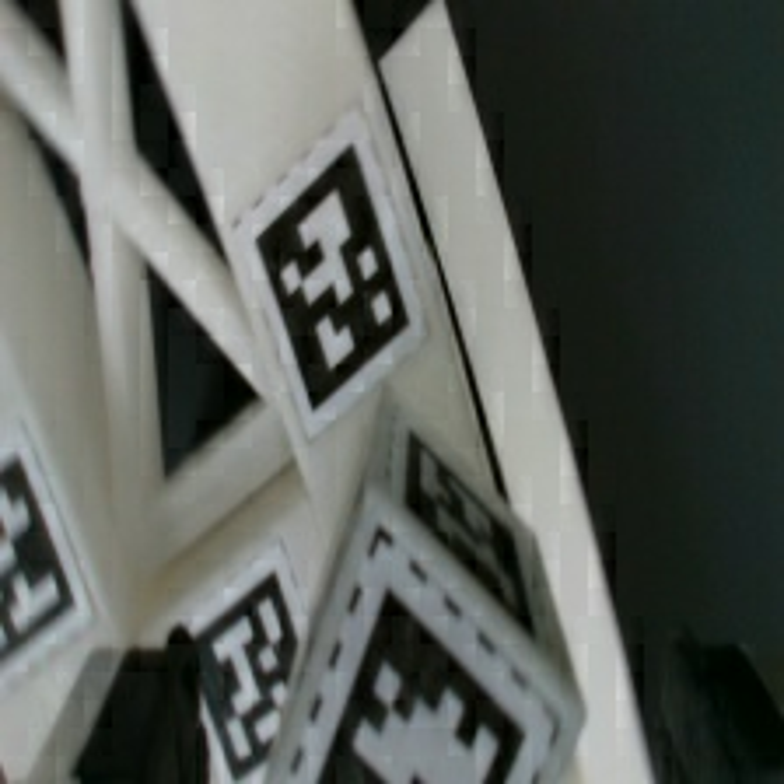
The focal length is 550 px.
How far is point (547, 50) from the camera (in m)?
0.184
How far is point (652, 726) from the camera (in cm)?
22.4
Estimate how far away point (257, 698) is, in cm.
10.8
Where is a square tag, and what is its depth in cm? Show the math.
Pixel: (337, 299)
Opposite edges: (263, 296), (403, 252)
Apparent size = √((403 − 263)² + (296 − 252)²) = 147 px
Physical size ≈ 2.5 cm
Depth = focal length × physical size ÷ apparent size = 550 × 2.5 ÷ 147 = 9.4 cm
